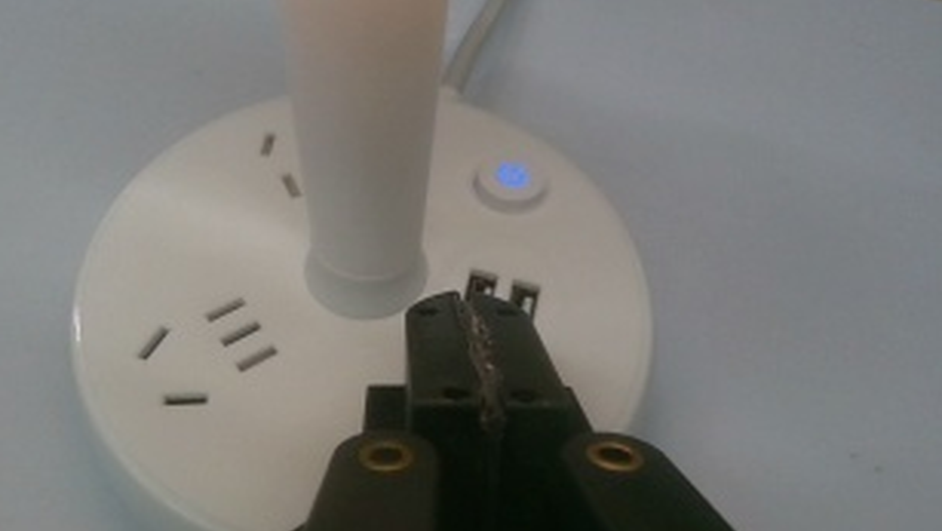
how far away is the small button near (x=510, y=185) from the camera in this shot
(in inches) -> About 5.8 inches from the camera.
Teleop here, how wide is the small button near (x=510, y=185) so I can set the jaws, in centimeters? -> It measures about 1.6 centimeters.
